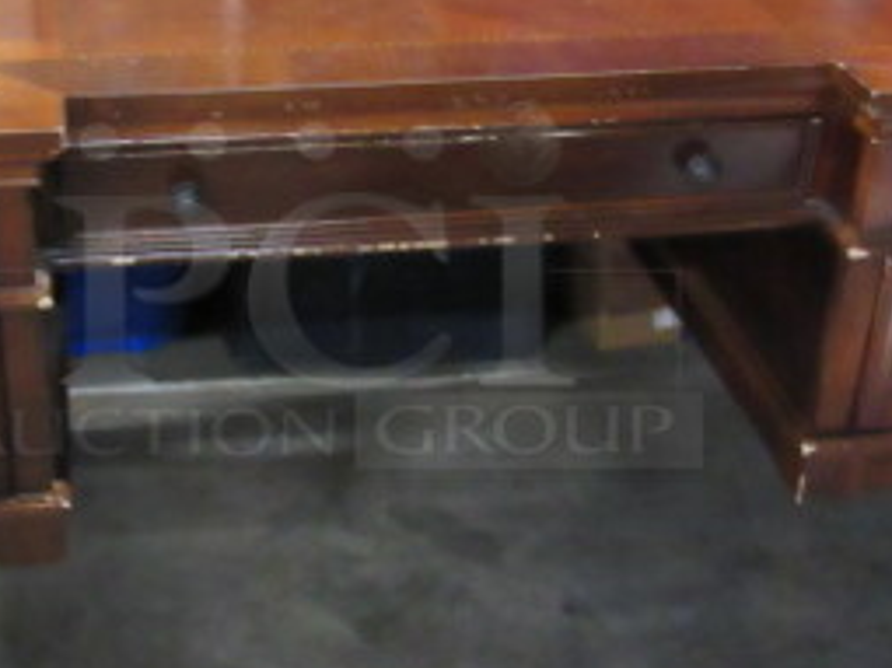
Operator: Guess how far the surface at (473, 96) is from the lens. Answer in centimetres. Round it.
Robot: 170
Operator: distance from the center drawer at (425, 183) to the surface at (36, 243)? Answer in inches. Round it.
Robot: 13
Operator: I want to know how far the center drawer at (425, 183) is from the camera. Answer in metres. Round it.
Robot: 1.75
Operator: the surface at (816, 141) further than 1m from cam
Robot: yes
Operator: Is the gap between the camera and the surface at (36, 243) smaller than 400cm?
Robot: yes
